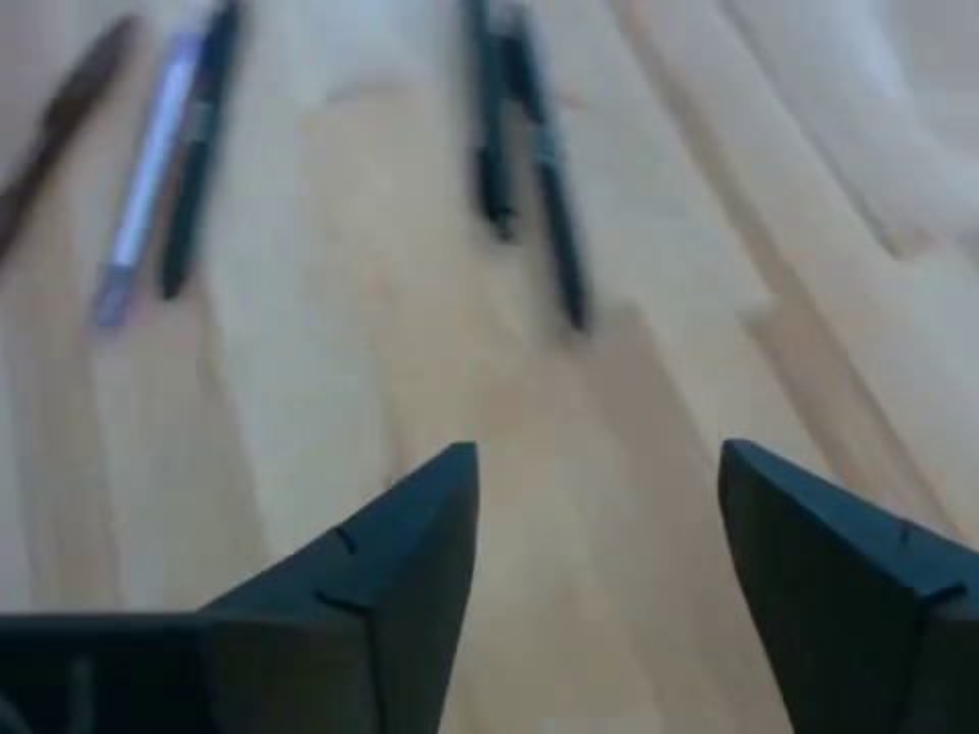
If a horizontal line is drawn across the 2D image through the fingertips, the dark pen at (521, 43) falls above it.
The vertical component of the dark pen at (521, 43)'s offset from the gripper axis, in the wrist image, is 8.3 cm up.
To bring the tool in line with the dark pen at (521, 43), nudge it left.
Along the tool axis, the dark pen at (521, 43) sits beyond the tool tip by 19.5 cm.
